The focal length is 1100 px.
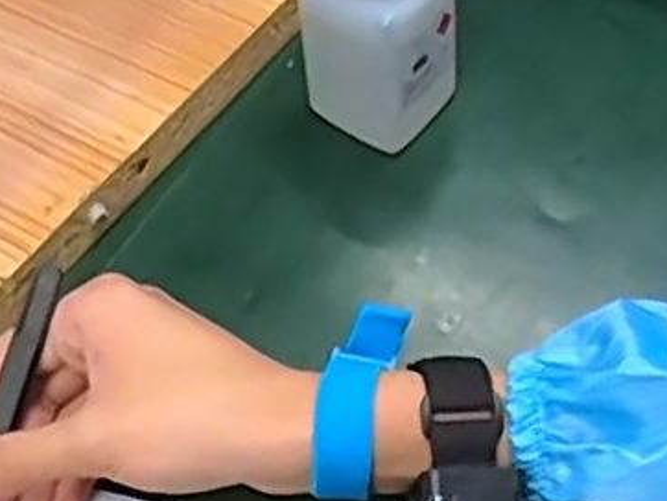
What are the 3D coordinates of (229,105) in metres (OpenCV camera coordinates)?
(-0.049, -0.069, 0.528)

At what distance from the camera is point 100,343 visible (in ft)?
1.236

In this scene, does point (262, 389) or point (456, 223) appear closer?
point (262, 389)

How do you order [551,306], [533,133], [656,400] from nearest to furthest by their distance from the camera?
[656,400] < [551,306] < [533,133]

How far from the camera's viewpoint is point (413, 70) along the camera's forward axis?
47.9 cm

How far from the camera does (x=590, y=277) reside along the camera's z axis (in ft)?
1.518

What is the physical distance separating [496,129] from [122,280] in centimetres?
20.4

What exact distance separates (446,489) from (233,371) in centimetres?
8.3

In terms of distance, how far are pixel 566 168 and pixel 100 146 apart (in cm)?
20.7

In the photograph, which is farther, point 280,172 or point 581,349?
point 280,172

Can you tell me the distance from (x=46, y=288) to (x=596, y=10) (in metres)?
0.307

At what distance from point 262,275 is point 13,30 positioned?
0.181 metres

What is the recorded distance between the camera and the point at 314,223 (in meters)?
0.491

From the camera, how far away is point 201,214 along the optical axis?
19.25 inches

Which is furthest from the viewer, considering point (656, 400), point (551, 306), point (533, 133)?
point (533, 133)

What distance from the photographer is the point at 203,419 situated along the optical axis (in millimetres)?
355

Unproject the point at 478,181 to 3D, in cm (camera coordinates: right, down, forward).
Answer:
(6.6, -3.1, 49.5)

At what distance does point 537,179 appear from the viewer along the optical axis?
0.493 meters

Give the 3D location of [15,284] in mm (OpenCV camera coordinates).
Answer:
(-128, 14, 453)

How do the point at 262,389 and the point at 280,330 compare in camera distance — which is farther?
the point at 280,330

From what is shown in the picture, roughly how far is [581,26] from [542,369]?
0.765 ft

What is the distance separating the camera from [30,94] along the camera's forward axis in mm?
511

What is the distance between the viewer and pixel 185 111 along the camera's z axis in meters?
0.505
